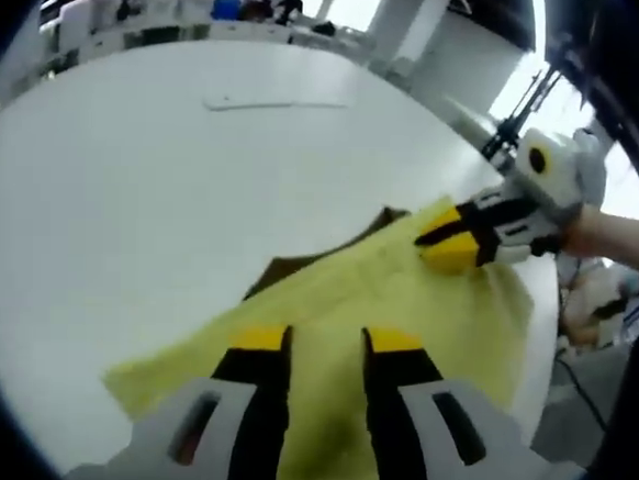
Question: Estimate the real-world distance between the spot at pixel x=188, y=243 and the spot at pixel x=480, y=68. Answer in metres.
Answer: 5.178 m

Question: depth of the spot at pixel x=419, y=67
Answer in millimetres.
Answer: 3556 mm

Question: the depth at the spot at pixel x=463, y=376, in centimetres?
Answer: 13.3 cm

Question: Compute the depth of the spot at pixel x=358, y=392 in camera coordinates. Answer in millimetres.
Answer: 112 mm

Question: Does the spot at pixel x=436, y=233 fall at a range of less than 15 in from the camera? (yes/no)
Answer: yes

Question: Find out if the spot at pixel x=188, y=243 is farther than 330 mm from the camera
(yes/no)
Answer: no

